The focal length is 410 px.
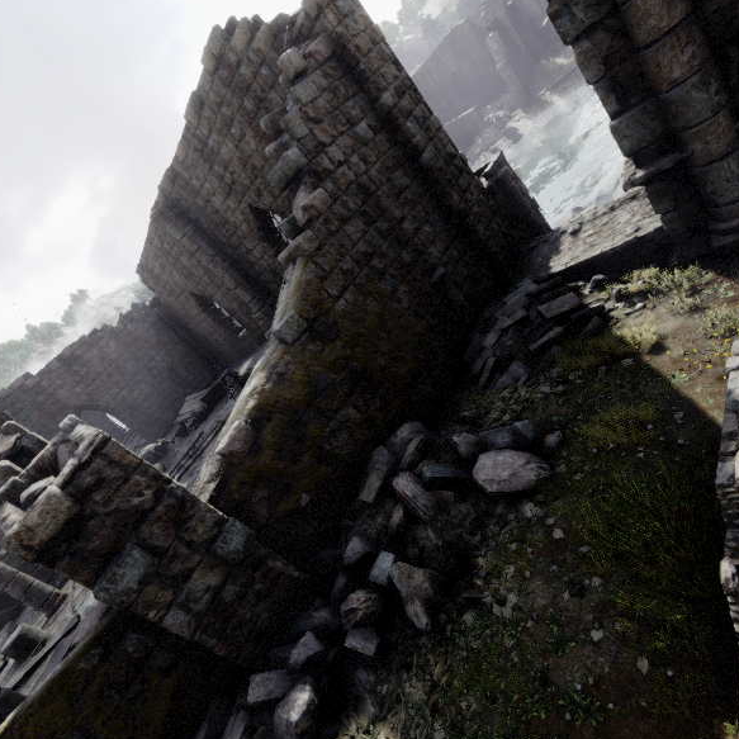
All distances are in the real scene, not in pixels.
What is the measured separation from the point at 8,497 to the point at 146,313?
2353 cm

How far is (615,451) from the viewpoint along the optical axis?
4.90 meters

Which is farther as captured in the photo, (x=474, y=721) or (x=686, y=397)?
(x=686, y=397)

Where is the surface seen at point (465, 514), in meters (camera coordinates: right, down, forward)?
(1.29, 1.95, 5.42)

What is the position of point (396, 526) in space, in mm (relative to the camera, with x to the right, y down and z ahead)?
(361, 2166, 5520)

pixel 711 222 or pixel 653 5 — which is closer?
pixel 653 5

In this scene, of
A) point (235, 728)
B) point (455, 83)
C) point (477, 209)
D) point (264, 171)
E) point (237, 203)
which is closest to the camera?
point (235, 728)

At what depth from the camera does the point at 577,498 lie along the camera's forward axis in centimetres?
474

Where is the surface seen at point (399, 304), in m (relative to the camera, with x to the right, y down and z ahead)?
(0.62, -1.33, 8.44)

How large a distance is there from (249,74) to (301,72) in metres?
3.09

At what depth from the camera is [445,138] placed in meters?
9.85

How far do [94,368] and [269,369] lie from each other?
1974cm

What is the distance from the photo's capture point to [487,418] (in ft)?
23.5

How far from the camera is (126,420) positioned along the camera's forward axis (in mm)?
22083

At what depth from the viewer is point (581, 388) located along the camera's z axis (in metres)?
6.28

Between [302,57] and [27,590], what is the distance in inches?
599

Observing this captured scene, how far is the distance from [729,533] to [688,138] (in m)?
5.90

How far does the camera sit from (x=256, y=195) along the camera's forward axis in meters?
13.0

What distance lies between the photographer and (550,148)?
28.3 metres

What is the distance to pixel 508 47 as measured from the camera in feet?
112

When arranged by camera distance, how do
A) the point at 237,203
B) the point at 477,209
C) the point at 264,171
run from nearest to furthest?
the point at 477,209 < the point at 264,171 < the point at 237,203

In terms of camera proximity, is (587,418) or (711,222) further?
(711,222)

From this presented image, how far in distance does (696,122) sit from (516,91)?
3299cm
